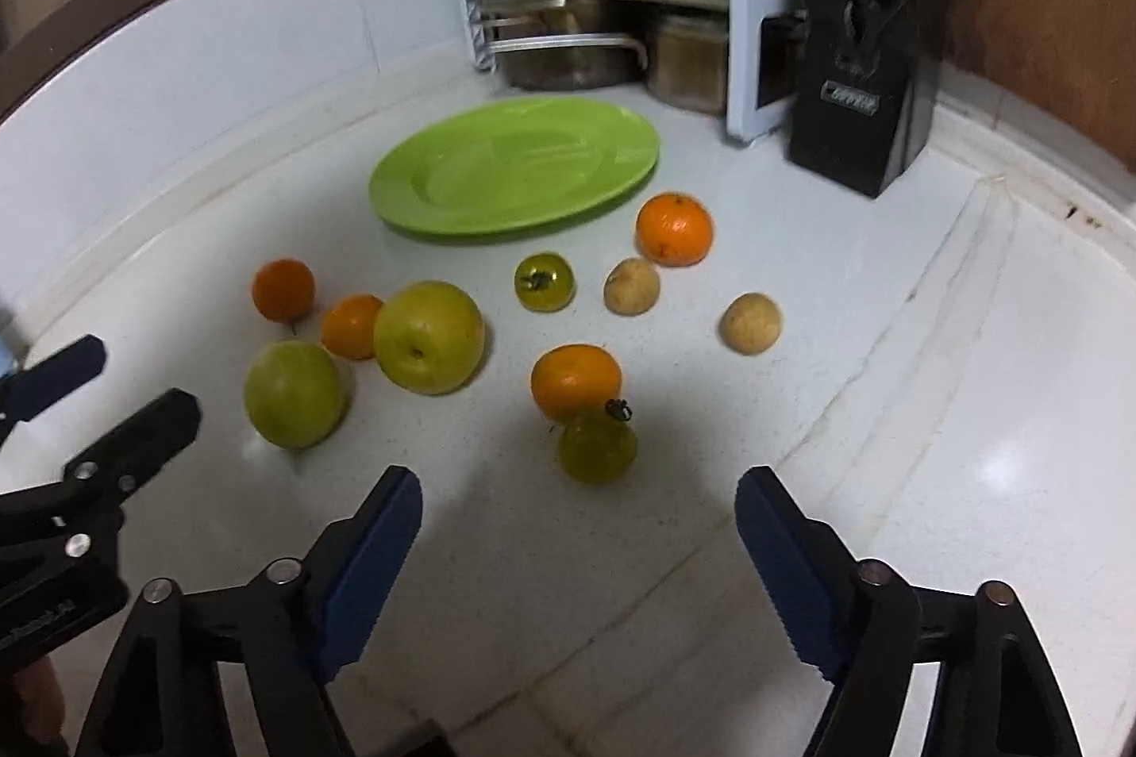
Query: Suppose the robot picks up the small green tomato at pixel (597,446), then the green apple at pixel (296,394). Which way does its hand move between the picks, right or left?
A: left B: right
Result: A: left
Query: Turn the photo upside down with a half-turn. Is the green apple at pixel (296,394) then to the right or left of the small green tomato at pixel (597,446)?
A: left B: right
Result: B: right
